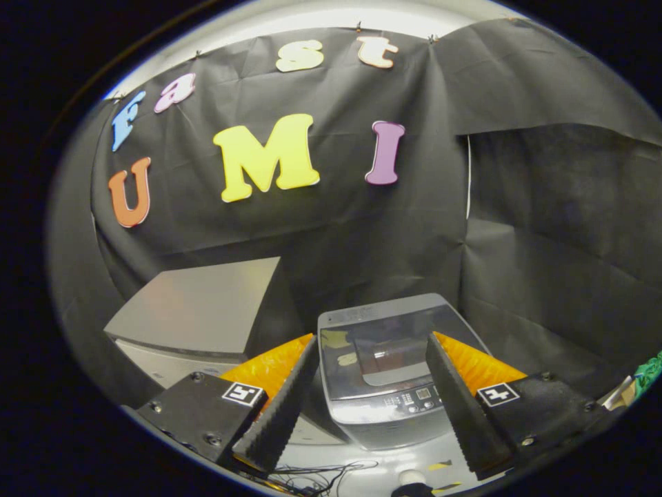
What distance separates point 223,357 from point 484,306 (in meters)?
0.92

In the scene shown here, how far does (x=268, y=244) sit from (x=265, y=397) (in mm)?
769

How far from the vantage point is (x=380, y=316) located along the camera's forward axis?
51.3 centimetres

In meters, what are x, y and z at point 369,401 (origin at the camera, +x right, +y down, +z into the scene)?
(0.052, 0.332, 0.320)

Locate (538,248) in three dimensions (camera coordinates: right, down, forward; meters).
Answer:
(0.669, -0.005, 0.487)

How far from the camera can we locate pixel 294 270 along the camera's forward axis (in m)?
0.88

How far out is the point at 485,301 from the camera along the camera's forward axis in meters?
0.72

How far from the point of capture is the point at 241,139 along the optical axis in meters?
0.61

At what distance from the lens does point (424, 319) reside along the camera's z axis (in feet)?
1.61

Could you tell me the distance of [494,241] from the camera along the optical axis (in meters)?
0.66

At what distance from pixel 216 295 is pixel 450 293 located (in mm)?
906

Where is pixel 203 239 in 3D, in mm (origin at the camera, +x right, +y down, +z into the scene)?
(-500, -39, 755)

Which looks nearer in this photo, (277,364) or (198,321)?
(277,364)

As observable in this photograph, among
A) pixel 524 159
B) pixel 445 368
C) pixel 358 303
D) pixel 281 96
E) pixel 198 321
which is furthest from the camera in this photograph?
pixel 358 303

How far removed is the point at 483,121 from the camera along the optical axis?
1.644 ft

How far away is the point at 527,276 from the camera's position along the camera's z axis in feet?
1.76

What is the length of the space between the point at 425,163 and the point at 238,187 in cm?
69.2

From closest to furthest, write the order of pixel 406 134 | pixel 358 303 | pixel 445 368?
pixel 445 368, pixel 406 134, pixel 358 303

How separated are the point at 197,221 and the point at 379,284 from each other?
2.729 feet

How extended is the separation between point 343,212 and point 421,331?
536 millimetres

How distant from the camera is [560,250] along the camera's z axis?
0.40 meters

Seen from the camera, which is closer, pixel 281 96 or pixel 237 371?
pixel 237 371

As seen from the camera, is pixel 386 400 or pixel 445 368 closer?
pixel 445 368
